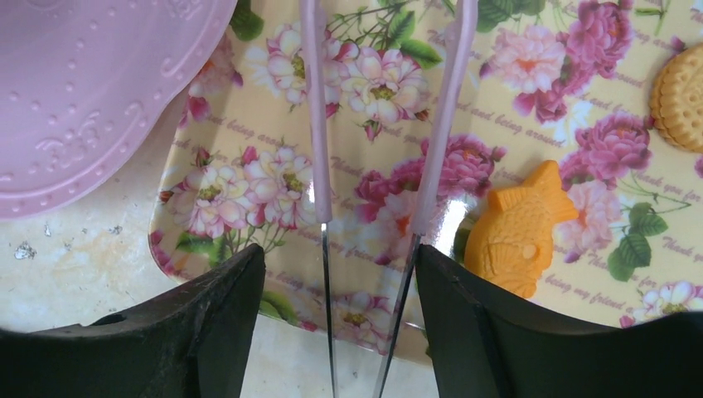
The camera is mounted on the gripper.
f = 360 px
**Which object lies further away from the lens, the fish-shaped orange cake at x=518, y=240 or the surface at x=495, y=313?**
the fish-shaped orange cake at x=518, y=240

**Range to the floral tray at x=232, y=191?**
about 16.2 centimeters

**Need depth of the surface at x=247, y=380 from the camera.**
about 17.0 centimeters

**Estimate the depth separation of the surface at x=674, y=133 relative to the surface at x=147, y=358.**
about 9.3 centimeters

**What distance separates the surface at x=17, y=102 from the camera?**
about 15.7 centimeters

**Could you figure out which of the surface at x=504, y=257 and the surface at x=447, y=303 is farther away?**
the surface at x=504, y=257

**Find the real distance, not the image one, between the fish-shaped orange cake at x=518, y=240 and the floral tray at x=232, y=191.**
about 12.4 centimeters

